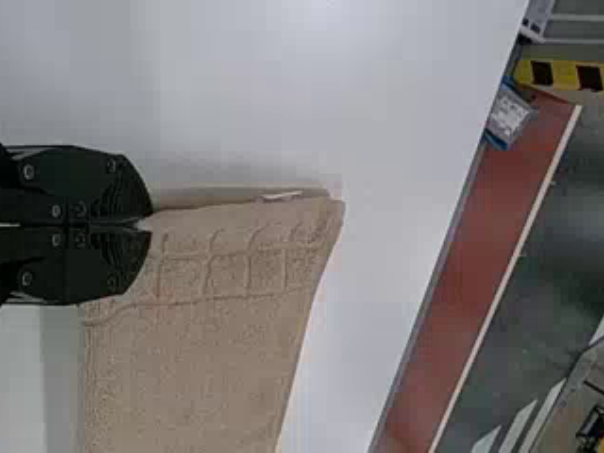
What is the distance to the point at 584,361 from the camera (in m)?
5.617

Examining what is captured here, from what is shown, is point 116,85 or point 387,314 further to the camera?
point 387,314

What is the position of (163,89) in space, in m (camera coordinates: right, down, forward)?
(-0.075, -0.074, 0.217)

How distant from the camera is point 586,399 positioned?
6.895 meters

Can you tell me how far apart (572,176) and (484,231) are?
1.094 metres

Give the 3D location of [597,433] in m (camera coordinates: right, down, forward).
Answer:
(5.561, 3.901, 7.838)

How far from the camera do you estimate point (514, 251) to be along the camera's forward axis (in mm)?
2801

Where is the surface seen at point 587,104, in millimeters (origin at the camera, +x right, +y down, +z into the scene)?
(1522, -650, 2207)

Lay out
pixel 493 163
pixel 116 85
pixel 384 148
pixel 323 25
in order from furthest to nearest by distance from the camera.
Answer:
pixel 493 163 → pixel 384 148 → pixel 323 25 → pixel 116 85

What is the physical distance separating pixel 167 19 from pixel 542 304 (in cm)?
417.7

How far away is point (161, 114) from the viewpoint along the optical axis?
0.221 m

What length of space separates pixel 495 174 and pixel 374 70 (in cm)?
215.6

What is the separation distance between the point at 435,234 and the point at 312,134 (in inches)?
7.71

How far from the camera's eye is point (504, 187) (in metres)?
2.340

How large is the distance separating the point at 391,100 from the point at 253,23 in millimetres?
129

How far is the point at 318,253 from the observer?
315mm

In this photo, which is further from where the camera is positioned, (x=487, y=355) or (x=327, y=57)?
(x=487, y=355)

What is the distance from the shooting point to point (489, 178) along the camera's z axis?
7.169 ft

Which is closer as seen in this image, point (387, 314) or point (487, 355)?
point (387, 314)

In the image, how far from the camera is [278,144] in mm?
269

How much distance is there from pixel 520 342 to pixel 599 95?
2.583 m

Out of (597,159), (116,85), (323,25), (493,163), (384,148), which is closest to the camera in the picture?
(116,85)

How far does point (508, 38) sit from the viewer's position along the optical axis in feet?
1.182
